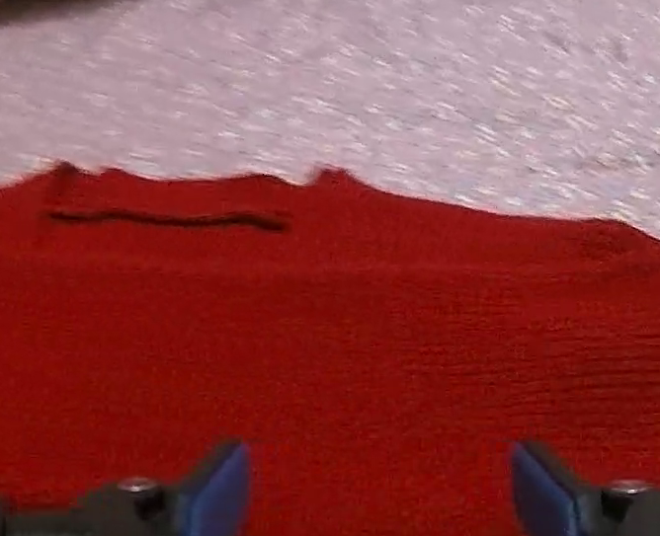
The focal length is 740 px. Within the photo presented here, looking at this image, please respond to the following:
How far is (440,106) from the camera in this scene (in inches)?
15.57

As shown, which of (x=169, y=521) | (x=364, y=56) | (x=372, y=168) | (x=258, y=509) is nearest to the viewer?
(x=169, y=521)

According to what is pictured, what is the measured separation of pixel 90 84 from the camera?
0.46 meters

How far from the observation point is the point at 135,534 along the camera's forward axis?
0.280 feet

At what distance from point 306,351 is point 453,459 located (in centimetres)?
6.5

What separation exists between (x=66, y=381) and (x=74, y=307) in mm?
41

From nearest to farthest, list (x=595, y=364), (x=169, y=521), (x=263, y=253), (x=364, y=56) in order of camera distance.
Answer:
(x=169, y=521) < (x=595, y=364) < (x=263, y=253) < (x=364, y=56)

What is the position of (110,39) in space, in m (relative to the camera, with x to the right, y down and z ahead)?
(-0.163, -0.167, 0.507)

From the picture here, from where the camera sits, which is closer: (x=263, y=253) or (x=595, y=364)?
(x=595, y=364)

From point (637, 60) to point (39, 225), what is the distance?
35.9 centimetres

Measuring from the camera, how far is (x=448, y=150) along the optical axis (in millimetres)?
364

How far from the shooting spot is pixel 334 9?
0.51 m

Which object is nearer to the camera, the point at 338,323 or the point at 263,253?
the point at 338,323

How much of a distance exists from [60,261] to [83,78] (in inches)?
8.66

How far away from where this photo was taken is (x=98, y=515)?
90 millimetres

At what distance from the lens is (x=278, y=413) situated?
219 mm

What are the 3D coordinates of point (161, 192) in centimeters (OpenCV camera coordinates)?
(-8.0, -3.6, 34.3)

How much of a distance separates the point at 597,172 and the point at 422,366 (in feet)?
0.56

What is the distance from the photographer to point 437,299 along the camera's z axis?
0.24 m

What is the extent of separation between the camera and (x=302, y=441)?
209 millimetres

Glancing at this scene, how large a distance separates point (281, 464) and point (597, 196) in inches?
7.98

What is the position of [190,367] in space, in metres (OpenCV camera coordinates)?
(-0.047, 0.033, 0.240)
